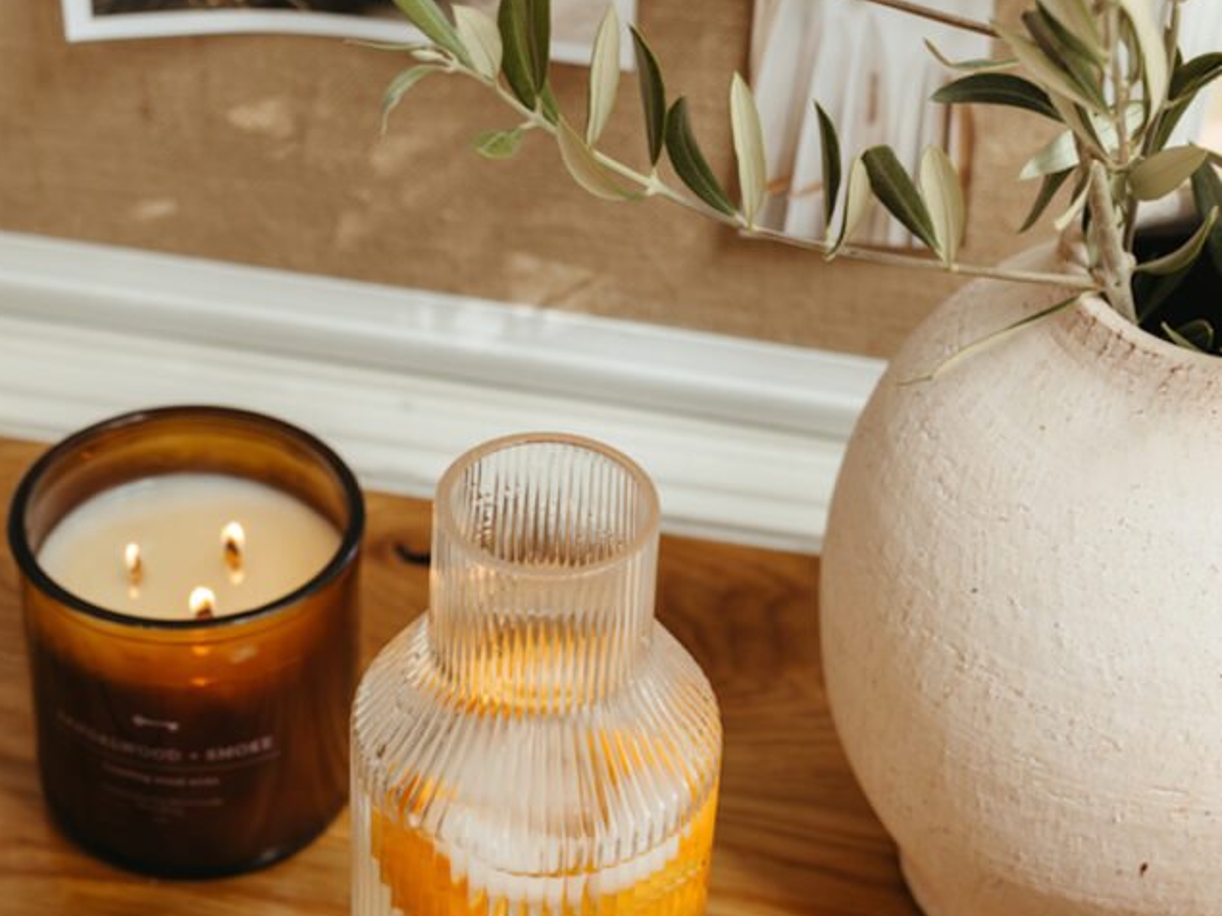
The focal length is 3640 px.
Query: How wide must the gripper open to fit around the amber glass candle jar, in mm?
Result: 94 millimeters.
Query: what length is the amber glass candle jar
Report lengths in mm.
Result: 135 millimeters.
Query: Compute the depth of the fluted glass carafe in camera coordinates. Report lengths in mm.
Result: 921 millimeters.
